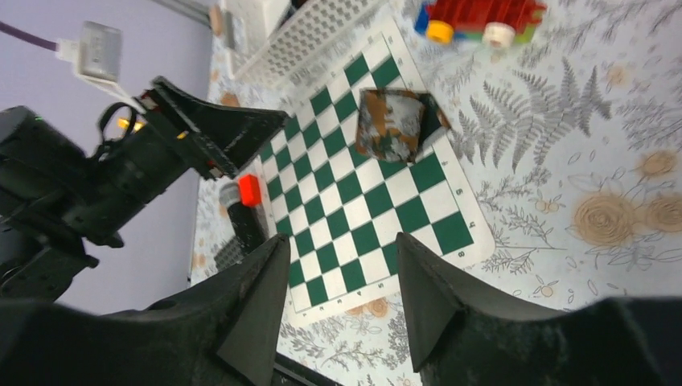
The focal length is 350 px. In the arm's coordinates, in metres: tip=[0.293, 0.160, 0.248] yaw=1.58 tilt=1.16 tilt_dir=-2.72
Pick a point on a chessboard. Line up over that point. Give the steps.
Chessboard: pixel (344, 199)
Spot straight below the gripper: (519, 239)
Offset right in the picture ≈ -0.220 m
Offset up in the picture ≈ 0.056 m
Picture right, in the arm's axes = (cos(yaw), sin(yaw)) = (cos(1.58), sin(1.58)) = (-0.009, 1.000)
Picture up, in the arm's axes = (-sin(yaw), cos(yaw)) = (-1.000, -0.009)
Move = offset right * picture right + offset up * picture up = -0.220 * (-0.009, 1.000) + 0.056 * (-1.000, -0.009) = (-0.054, -0.221) m
New position = tip + move = (0.293, 0.160) + (-0.054, -0.221) = (0.239, -0.061) m
Length of the move = sqrt((-0.054)^2 + (-0.221)^2) = 0.228 m
Lined up to begin with (within 0.02 m)? 0.228 >= 0.02, so no
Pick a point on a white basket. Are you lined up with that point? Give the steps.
White basket: pixel (325, 18)
Spot straight below the gripper: (519, 239)
Offset right in the picture ≈ -0.211 m
Offset up in the picture ≈ 0.298 m
Picture right, in the arm's axes = (cos(yaw), sin(yaw)) = (cos(1.58), sin(1.58)) = (-0.009, 1.000)
Picture up, in the arm's axes = (-sin(yaw), cos(yaw)) = (-1.000, -0.009)
Move = offset right * picture right + offset up * picture up = -0.211 * (-0.009, 1.000) + 0.298 * (-1.000, -0.009) = (-0.296, -0.214) m
New position = tip + move = (0.293, 0.160) + (-0.296, -0.214) = (-0.003, -0.054) m
Length of the move = sqrt((-0.296)^2 + (-0.214)^2) = 0.365 m
Lined up (within 0.02 m)? 0.365 >= 0.02, so no
